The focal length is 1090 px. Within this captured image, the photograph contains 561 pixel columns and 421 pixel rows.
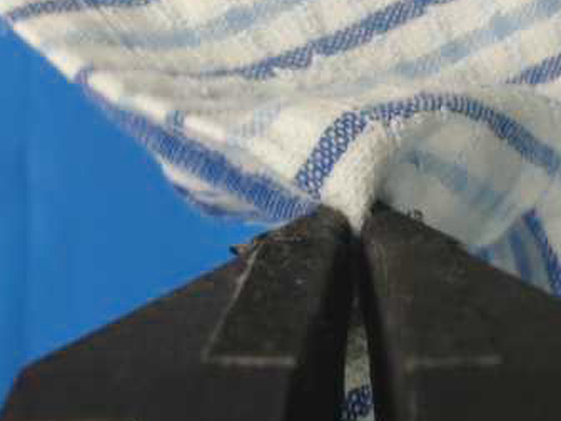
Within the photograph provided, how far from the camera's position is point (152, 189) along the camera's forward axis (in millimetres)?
512

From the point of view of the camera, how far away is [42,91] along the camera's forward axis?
539 millimetres

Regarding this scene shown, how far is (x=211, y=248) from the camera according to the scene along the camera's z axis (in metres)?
0.499

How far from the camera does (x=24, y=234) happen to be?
0.503 meters

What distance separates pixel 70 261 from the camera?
1.631ft

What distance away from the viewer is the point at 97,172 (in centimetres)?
51.7

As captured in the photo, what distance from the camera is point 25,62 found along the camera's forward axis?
544 mm

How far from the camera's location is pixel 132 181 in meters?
0.515

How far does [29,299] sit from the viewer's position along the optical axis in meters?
0.489

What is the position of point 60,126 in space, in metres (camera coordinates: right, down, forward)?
(-0.105, -0.041, 0.529)
